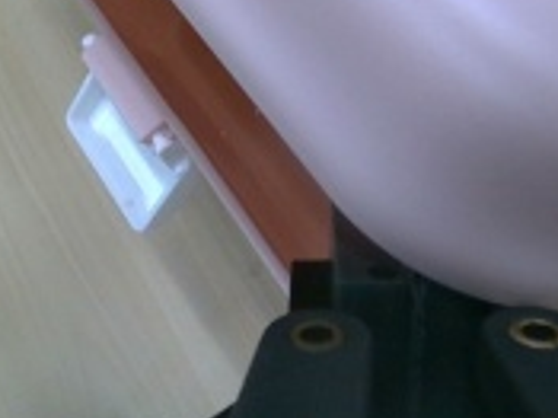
Looking through the camera, point 534,365 is about 68mm away.
The Euclidean distance from point 291,336 to point 534,365 measures 25mm.
Point 196,349 sits 289mm from the camera.
Along the camera's viewing axis, point 170,260 is 301mm out.
The photo places point 432,78 at a depth of 78mm.
Judging by eye, point 291,336 is 75mm from the camera.
The estimated depth of point 499,279 from the camera is 87mm.
The photo places point 390,103 at a depth of 83mm.
